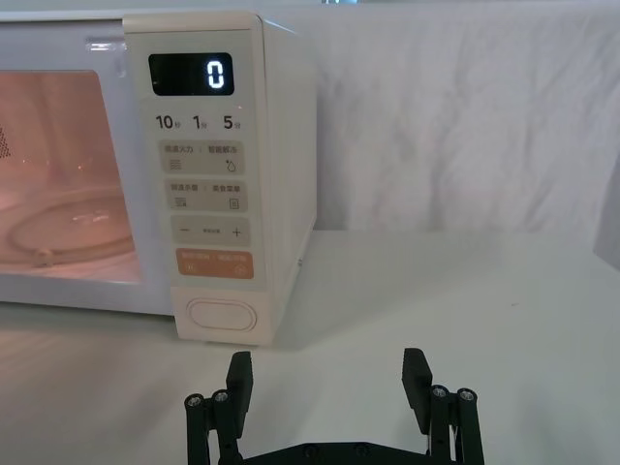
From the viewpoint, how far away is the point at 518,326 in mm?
352

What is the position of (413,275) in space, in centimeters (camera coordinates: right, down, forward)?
(11.9, 4.7, 43.8)

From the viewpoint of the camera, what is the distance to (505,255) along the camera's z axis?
482 millimetres

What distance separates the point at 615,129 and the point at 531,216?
0.160 m

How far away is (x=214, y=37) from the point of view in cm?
21.9

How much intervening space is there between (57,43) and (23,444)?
0.253 metres

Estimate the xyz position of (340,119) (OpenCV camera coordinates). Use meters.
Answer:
(0.047, -0.173, 0.571)

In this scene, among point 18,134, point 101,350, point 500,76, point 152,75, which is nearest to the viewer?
point 152,75

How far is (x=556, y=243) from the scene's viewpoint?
51.4 centimetres

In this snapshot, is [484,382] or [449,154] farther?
[449,154]

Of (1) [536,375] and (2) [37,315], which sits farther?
(2) [37,315]

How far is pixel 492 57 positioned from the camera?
520mm

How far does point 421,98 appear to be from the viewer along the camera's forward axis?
0.551 metres

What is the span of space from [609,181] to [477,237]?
0.763 ft

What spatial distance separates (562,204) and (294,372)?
0.518 m

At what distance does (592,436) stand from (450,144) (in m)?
0.422

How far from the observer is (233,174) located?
252mm

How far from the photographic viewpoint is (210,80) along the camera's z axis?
0.229m

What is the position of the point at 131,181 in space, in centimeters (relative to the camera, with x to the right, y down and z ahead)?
(-12.4, -3.7, 26.4)

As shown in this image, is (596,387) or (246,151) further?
(596,387)

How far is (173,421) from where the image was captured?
0.844ft

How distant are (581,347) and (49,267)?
1.606 feet

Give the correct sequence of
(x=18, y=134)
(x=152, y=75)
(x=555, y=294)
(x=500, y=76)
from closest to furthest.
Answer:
1. (x=152, y=75)
2. (x=555, y=294)
3. (x=18, y=134)
4. (x=500, y=76)
